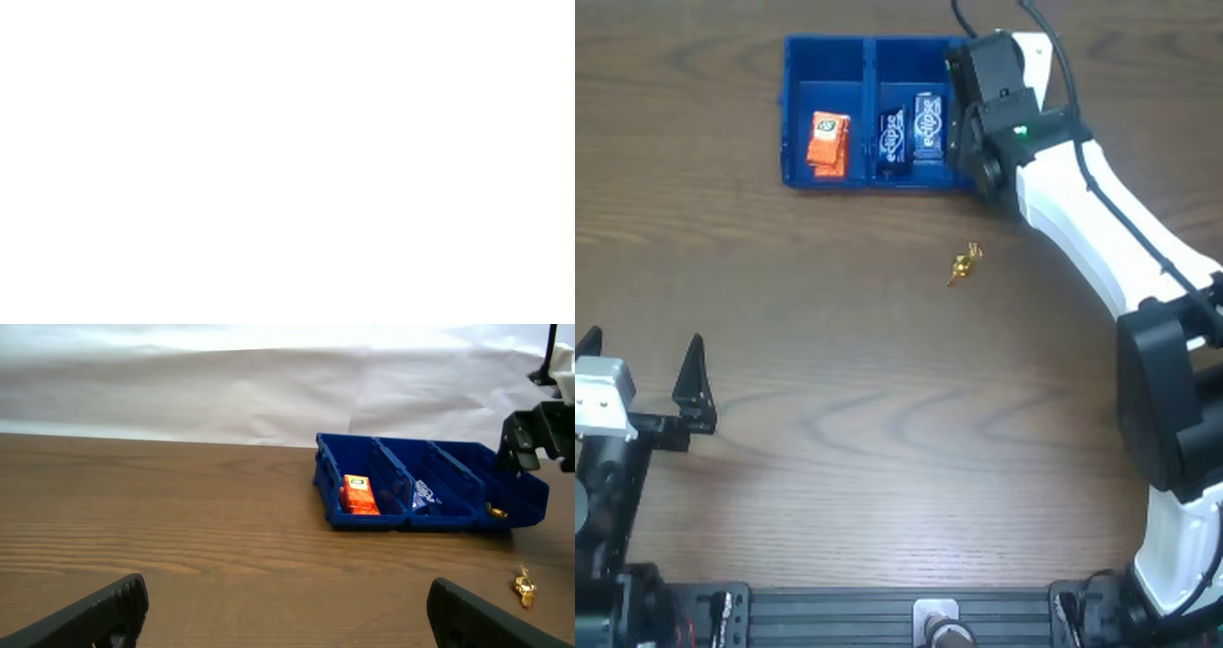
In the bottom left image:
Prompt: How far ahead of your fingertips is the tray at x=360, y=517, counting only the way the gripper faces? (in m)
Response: That'd be 0.254 metres.

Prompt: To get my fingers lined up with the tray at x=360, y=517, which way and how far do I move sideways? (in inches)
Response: About 3.3 inches to the right.

